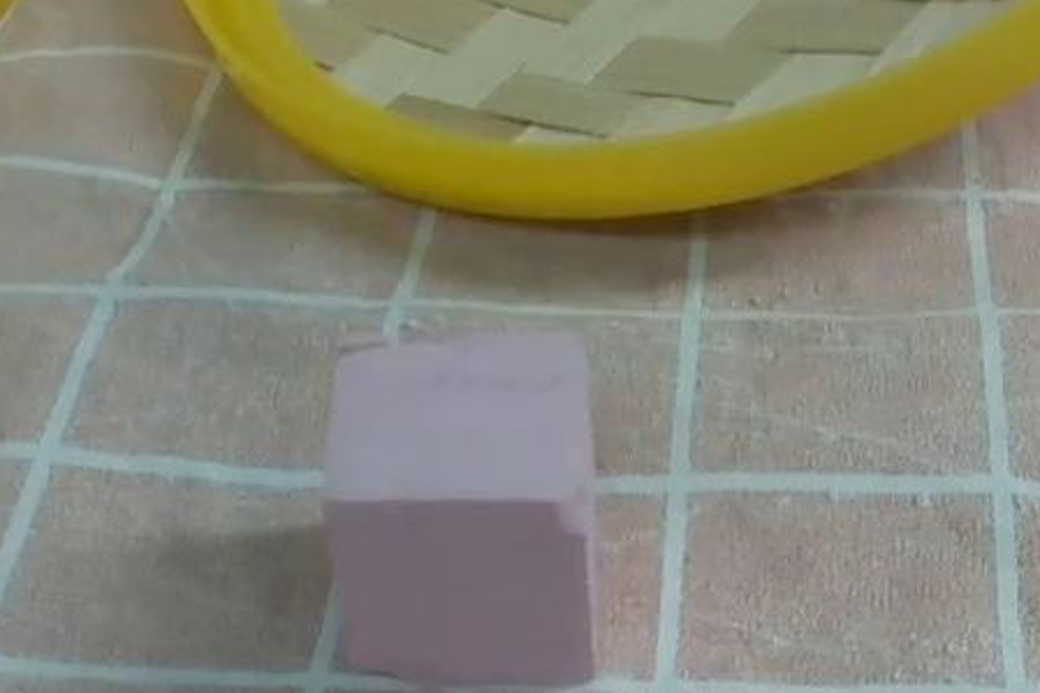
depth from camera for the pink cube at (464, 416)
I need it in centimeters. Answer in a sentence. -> In this image, the depth of the pink cube at (464, 416) is roughly 27.8 centimeters.
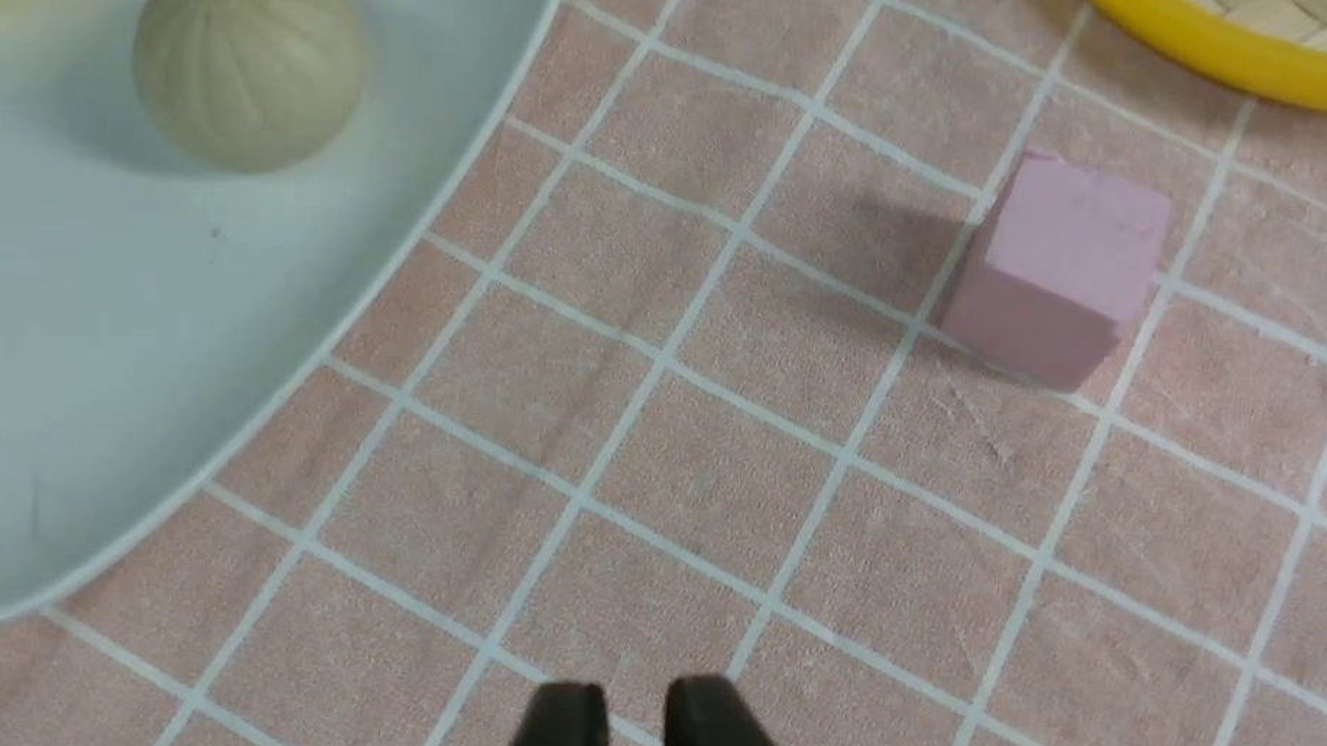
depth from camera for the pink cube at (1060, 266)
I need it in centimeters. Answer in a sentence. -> In this image, the depth of the pink cube at (1060, 266) is roughly 28.3 centimeters.
